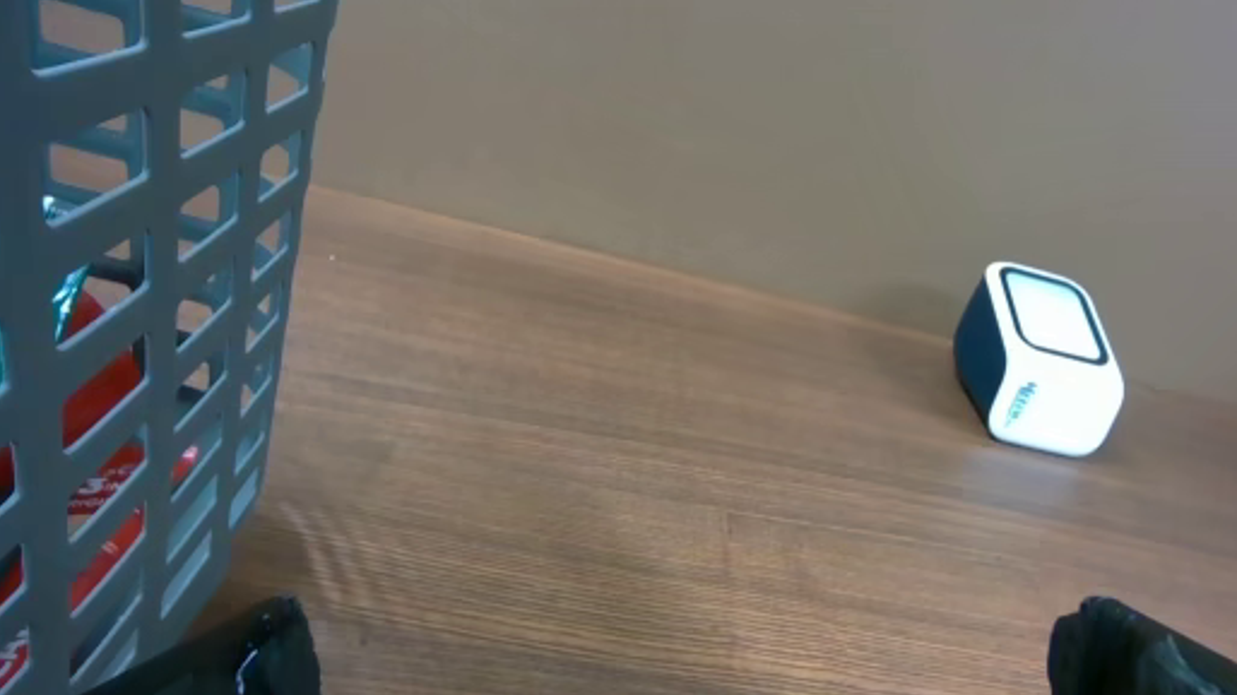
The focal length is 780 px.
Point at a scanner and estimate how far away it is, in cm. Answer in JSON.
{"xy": [1043, 357], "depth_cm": 51.8}
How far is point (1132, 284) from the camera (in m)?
0.651
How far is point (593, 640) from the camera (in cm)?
31.1
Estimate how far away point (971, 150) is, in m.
0.591
